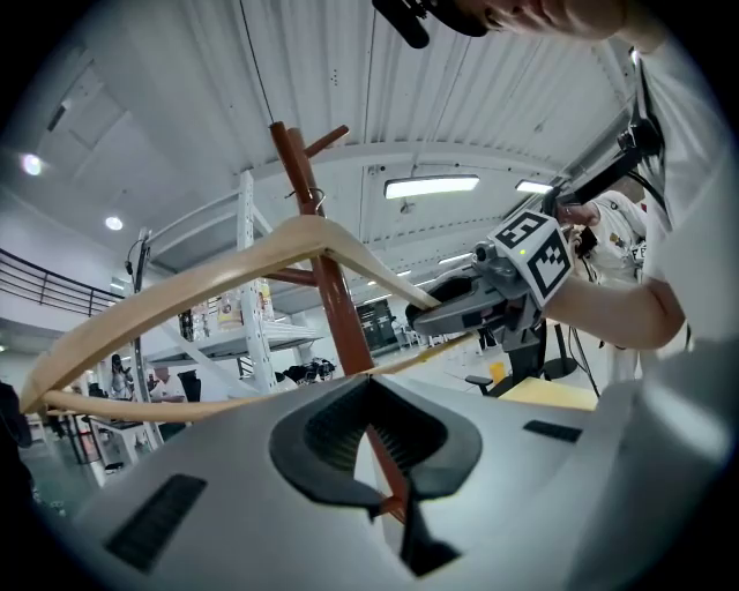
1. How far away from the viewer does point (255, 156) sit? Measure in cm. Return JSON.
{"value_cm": 110.3}
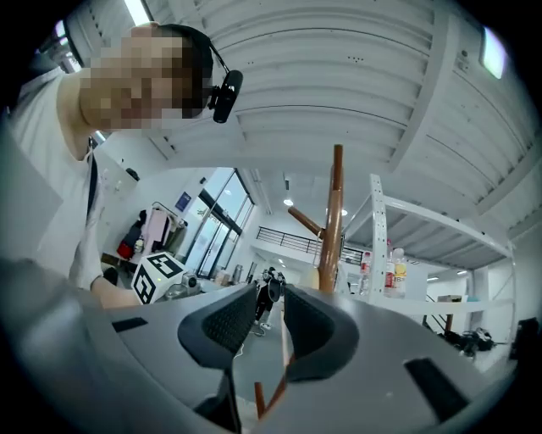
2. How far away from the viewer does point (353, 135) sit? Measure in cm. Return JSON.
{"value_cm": 112.3}
